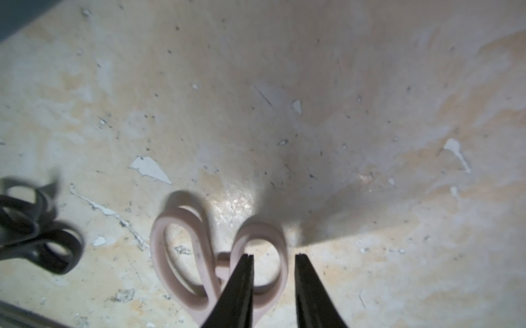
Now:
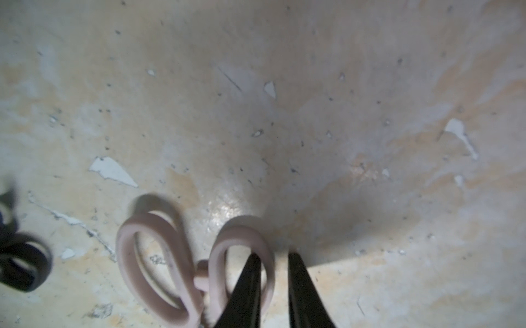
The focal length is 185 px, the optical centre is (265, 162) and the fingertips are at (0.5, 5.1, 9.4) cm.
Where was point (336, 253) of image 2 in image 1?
[343, 250]
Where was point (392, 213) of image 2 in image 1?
[395, 216]
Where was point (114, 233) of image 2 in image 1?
[148, 225]
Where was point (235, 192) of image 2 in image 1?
[258, 192]
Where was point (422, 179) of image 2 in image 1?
[422, 188]
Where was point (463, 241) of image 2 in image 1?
[455, 244]
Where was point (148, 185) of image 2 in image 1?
[181, 182]
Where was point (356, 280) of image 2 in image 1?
[359, 275]
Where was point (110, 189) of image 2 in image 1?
[146, 185]
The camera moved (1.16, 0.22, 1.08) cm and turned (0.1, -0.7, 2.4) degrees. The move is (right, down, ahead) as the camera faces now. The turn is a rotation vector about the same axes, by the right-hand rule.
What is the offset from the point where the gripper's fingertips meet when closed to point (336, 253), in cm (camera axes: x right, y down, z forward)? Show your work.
Match in image 1: (343, 250)
Lens distortion: small, but non-square pixels can throw off triangulation
Estimated depth ≈ 8.8 cm
Right of the camera ≈ 3.4 cm
Down from the camera ≈ 4.0 cm
Offset = (right, down, depth) - fingertips = (3.4, 4.0, 8.8) - (0.5, 5.1, 9.4) = (2.9, -1.1, -0.6) cm
Is that point where the fingertips would close? maybe
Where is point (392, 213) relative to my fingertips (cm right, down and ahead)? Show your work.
Match in image 1: (395, 216)
Lens distortion: small
With the camera's turn undone = (395, 216) rotated by (-0.1, 0.7, -2.4) degrees = (401, 211)
Shift in x = 401 - 392 = 9 px, too small to triangulate
Estimated depth ≈ 8.2 cm
Right of the camera ≈ 5.6 cm
Down from the camera ≈ 2.1 cm
Offset = (right, down, depth) - fingertips = (5.6, 2.1, 8.2) - (0.5, 5.1, 9.4) = (5.1, -3.0, -1.2) cm
Is that point where the fingertips would close? no
